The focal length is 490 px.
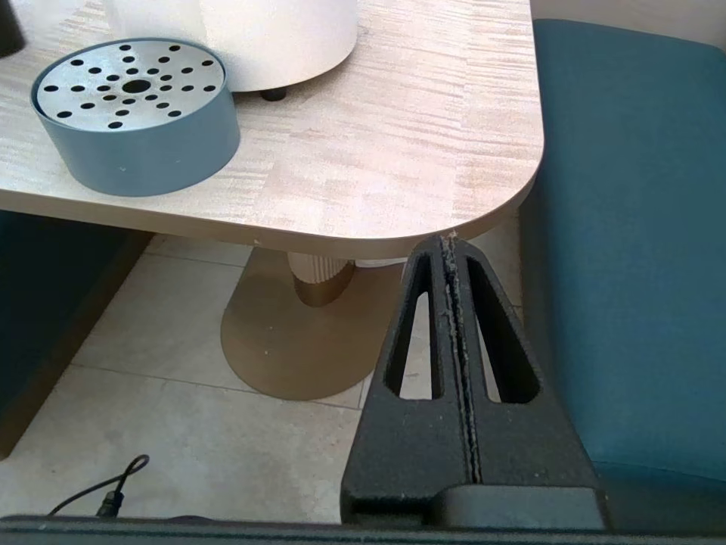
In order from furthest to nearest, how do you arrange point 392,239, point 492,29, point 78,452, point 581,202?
point 78,452, point 581,202, point 492,29, point 392,239

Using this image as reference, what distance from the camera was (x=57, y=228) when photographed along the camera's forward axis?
0.95 meters

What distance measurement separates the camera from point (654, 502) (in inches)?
22.33

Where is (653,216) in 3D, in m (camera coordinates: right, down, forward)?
(0.489, -0.094, 0.781)

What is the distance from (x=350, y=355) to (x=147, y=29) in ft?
2.65

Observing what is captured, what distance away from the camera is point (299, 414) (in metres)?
1.00

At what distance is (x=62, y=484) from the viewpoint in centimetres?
92.3

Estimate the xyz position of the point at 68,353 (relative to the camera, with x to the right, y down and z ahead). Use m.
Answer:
(-0.605, 0.168, 1.046)

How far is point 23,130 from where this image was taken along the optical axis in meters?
0.39

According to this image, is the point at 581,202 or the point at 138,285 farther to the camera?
the point at 138,285

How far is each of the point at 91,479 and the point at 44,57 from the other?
76.6 centimetres

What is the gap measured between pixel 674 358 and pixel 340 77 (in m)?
0.54

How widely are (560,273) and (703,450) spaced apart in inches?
11.75

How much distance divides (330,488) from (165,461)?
316 mm

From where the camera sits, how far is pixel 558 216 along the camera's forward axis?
0.80 meters

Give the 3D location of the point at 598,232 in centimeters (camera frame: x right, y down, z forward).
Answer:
(37.9, -6.4, 75.6)

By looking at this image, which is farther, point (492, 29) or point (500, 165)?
point (492, 29)

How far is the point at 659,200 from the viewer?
0.81 meters

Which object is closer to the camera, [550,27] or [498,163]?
[498,163]

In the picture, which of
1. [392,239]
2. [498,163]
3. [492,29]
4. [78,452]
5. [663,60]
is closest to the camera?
[392,239]

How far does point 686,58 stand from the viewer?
116.0 centimetres

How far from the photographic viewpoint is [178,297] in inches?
46.55

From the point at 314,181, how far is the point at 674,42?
1.35 m
